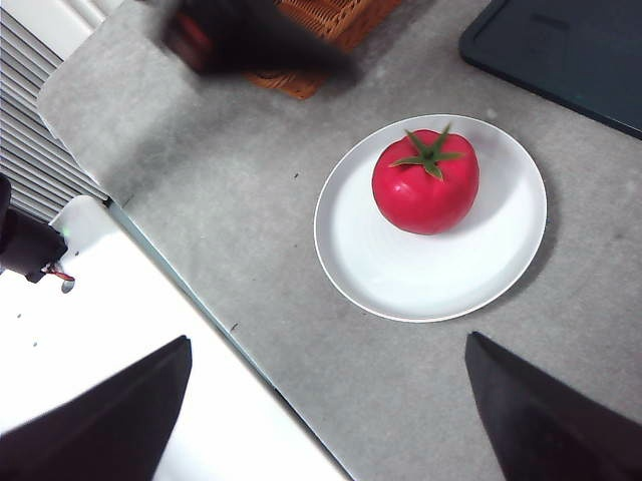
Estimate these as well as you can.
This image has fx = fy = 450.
**Would a 4 inches slot accommodate the shallow round white plate widthwise?**
no

**will need to grip the tomato, how wide is it
[inches]**
3.0 inches

**What depth would a depth sensor at the camera report for the tomato? [inches]**
12.5 inches

**So how far away from us is the shallow round white plate in this picture? [inches]**
14.4 inches

